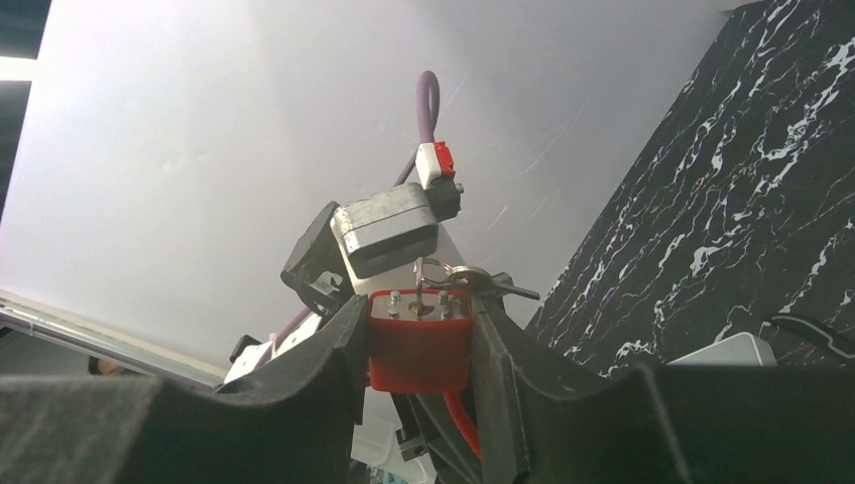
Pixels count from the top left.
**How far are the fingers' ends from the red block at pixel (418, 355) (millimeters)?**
approximately 23 millimeters

